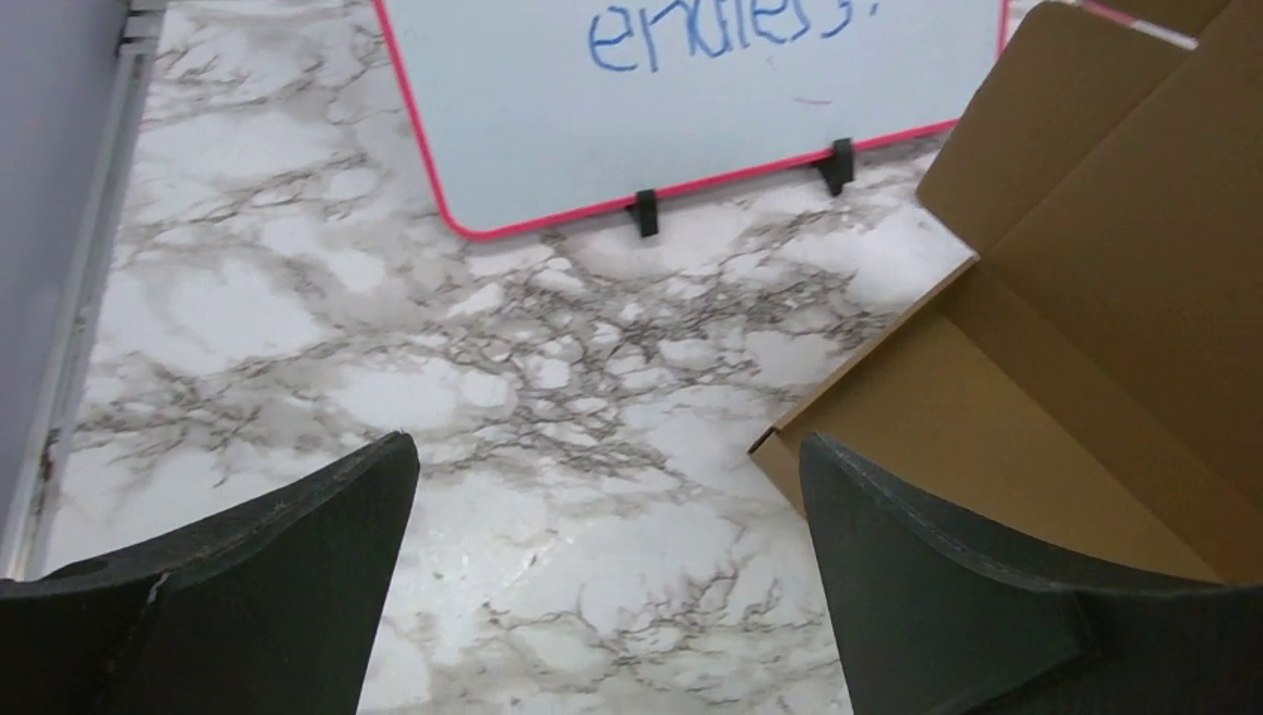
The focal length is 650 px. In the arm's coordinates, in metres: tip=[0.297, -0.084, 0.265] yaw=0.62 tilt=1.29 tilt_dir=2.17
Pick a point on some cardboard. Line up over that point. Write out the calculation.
Cardboard: pixel (1055, 395)
Going straight down, the gripper lands at: (596, 568)
Offset right in the image ≈ 0.294 m
Offset up in the image ≈ 0.104 m
Image right, in the arm's axes = (cos(yaw), sin(yaw)) = (cos(0.62), sin(0.62)) = (0.814, 0.581)
Image up, in the arm's axes = (-sin(yaw), cos(yaw)) = (-0.581, 0.814)
Move = offset right × image right + offset up × image up = 0.294 × (0.814, 0.581) + 0.104 × (-0.581, 0.814) = (0.179, 0.255) m
New position = tip + move = (0.297, -0.084) + (0.179, 0.255) = (0.476, 0.171) m
Length of the move = √(0.179² + 0.255²) = 0.312 m
Already lined up (within 0.02 m)? 0.312 ≥ 0.02, so no
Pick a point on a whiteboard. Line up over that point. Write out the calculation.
Whiteboard: pixel (586, 100)
Going straight down, the gripper lands at: (596, 568)
Offset right in the image ≈ -0.012 m
Offset up in the image ≈ 0.274 m
Image right, in the arm's axes = (cos(yaw), sin(yaw)) = (cos(0.62), sin(0.62)) = (0.814, 0.581)
Image up, in the arm's axes = (-sin(yaw), cos(yaw)) = (-0.581, 0.814)
Move = offset right × image right + offset up × image up = -0.012 × (0.814, 0.581) + 0.274 × (-0.581, 0.814) = (-0.169, 0.216) m
New position = tip + move = (0.297, -0.084) + (-0.169, 0.216) = (0.128, 0.132) m
Length of the move = √((-0.169)² + 0.216²) = 0.274 m
Already lined up (within 0.02 m)? 0.274 ≥ 0.02, so no
